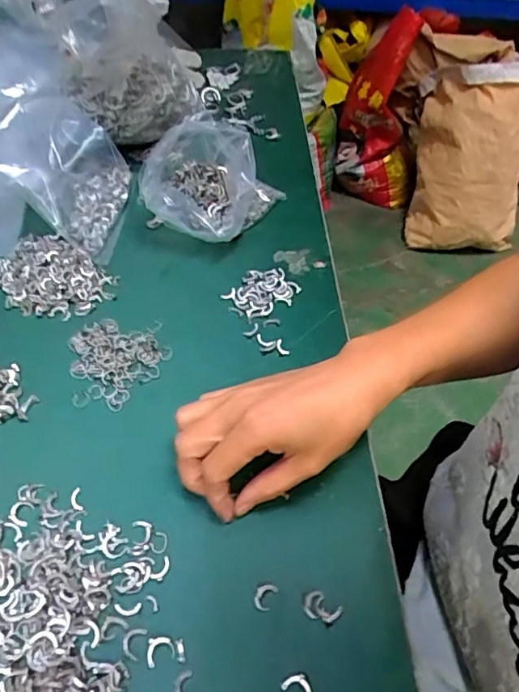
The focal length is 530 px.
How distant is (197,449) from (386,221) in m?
1.618

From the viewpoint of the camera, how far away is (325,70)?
167.3 centimetres

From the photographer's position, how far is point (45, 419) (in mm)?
360

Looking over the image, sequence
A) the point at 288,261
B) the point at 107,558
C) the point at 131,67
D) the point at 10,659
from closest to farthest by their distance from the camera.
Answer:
the point at 10,659, the point at 107,558, the point at 288,261, the point at 131,67

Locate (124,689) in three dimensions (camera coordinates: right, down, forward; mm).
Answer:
(-66, 169, 260)

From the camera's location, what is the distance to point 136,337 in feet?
1.331

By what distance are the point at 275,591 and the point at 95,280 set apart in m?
0.283

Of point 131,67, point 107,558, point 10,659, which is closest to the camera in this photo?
point 10,659

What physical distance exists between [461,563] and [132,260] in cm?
34.5

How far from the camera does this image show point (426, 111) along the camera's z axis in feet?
5.070

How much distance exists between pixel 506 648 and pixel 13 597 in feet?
0.815

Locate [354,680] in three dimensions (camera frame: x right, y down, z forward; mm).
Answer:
(48, 169, 267)

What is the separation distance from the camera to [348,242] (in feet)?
5.481

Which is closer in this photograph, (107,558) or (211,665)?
(211,665)

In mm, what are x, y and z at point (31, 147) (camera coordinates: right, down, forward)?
(-233, -202, 537)

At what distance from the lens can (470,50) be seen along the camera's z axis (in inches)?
59.56

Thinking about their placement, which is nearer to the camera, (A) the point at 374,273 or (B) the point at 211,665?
(B) the point at 211,665

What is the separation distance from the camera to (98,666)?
26.5cm

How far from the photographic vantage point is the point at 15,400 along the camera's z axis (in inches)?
14.36

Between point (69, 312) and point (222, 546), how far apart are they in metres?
0.228

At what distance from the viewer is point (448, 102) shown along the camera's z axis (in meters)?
1.503

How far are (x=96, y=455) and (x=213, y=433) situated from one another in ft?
0.305

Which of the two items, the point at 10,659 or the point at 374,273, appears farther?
the point at 374,273
